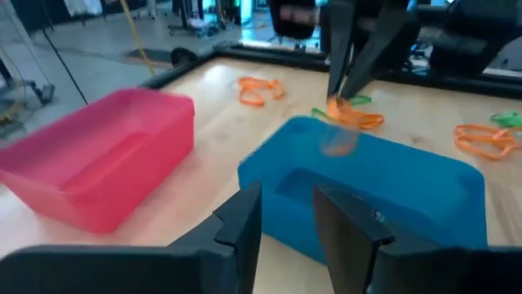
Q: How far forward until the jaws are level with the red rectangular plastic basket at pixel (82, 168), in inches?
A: Approx. 8 inches
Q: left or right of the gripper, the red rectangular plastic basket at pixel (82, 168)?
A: Left
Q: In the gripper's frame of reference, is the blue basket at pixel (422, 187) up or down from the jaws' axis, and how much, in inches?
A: Down 3 inches
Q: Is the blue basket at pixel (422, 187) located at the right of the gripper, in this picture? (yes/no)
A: Yes
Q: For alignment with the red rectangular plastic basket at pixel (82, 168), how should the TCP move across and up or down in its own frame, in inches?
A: Left 9 inches; down 3 inches
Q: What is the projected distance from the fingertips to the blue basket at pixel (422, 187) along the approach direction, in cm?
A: Approx. 14 centimeters
